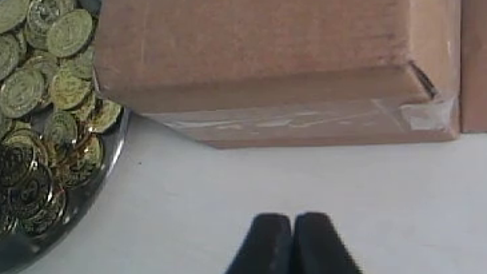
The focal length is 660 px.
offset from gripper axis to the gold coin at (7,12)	18.6 centimeters left, then 4.2 centimeters down
